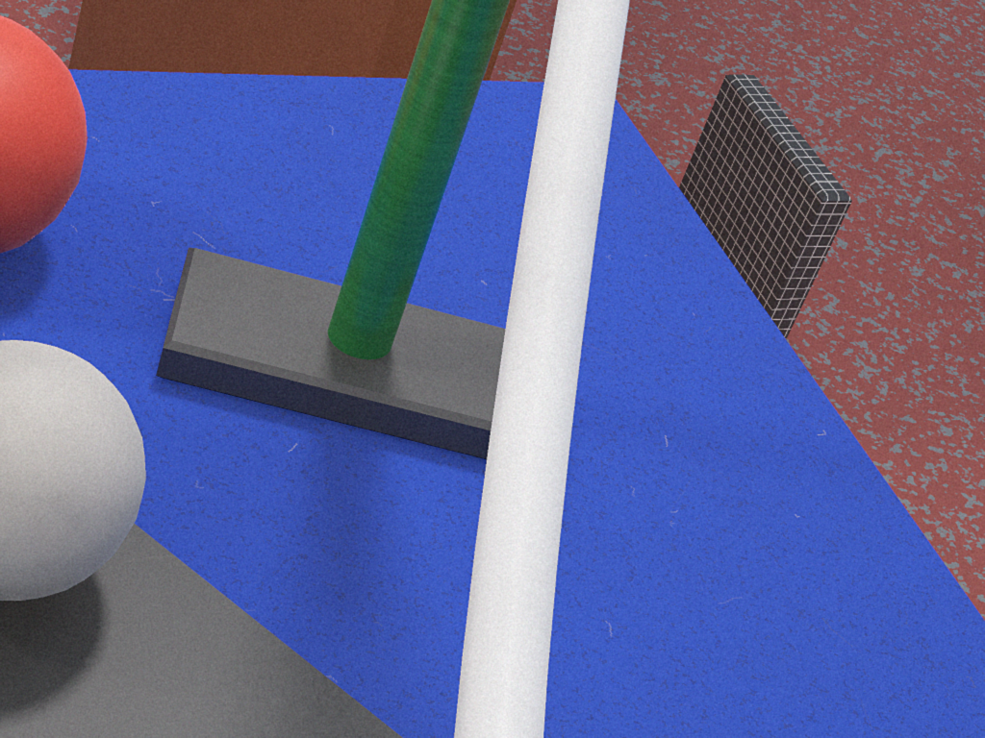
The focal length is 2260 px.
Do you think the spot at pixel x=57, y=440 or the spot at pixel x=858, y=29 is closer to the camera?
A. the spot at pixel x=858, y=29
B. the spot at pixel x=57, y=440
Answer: B. the spot at pixel x=57, y=440
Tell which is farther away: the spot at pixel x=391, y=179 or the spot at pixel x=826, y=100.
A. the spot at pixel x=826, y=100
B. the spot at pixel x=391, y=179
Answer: A. the spot at pixel x=826, y=100
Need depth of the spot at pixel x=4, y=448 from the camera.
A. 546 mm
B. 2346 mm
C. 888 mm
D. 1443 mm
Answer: A. 546 mm
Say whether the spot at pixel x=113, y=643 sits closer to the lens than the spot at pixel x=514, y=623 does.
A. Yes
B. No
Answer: B. No
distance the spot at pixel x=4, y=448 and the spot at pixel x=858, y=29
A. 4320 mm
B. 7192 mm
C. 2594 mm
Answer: C. 2594 mm
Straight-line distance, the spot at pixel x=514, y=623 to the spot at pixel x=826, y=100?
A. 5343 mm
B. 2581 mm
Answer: B. 2581 mm
